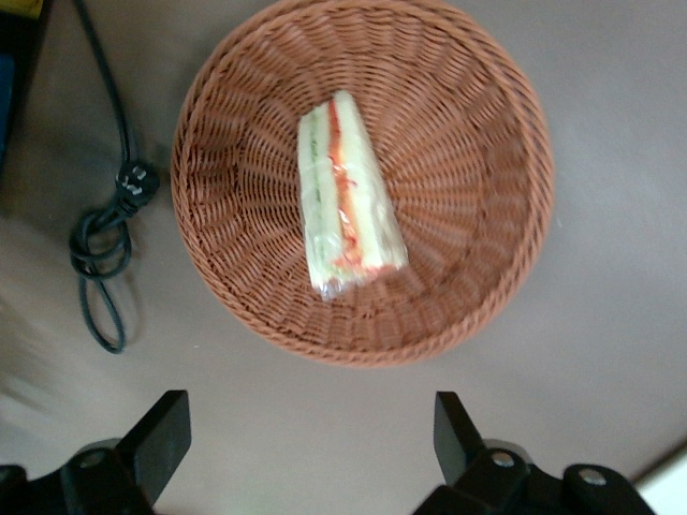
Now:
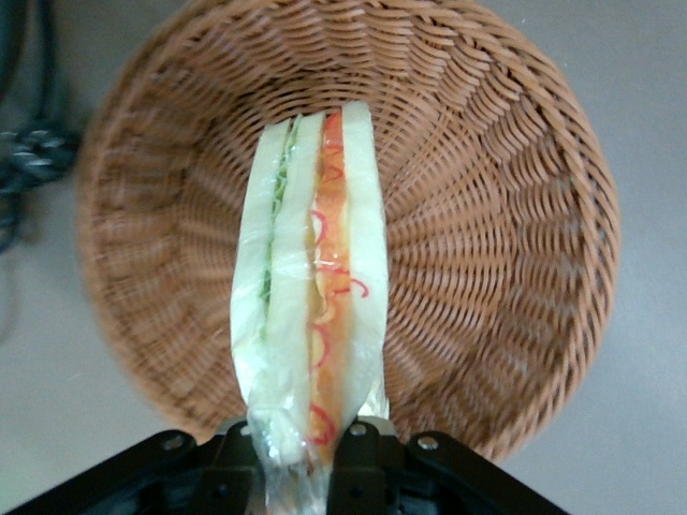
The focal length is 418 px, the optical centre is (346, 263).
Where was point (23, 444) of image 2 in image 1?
hidden
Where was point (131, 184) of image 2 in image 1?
[204, 184]
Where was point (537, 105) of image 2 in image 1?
[458, 40]
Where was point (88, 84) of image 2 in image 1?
[152, 128]
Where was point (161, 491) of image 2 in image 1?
on the gripper
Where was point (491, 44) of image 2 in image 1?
[415, 10]
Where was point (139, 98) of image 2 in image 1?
[198, 122]
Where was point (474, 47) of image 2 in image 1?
[406, 16]
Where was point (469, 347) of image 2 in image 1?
[472, 229]
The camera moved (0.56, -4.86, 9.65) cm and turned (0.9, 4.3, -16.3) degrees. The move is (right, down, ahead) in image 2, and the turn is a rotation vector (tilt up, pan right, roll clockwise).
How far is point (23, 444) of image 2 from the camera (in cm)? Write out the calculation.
Same point in image 1: hidden, so can't triangulate
Depth ≈ 37.9 cm
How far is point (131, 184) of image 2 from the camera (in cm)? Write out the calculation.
Same point in image 1: (204, 184)
Lens distortion: small
Without the rotation = (204, 184) rotated by (-0.9, -4.3, 16.3) degrees = (197, 147)
Shift in x = 197 − 131 = 66 px
Pixels from centre = 197 − 346 = -149 px
Depth = (focal length × move right − pixels from centre × move ahead) ÷ shift = (418 × 0.56 − (-149) × 9.65) ÷ 66 = (234.08 − (-1437.85)) ÷ 66 = 1671.93 ÷ 66 = 25.3 cm
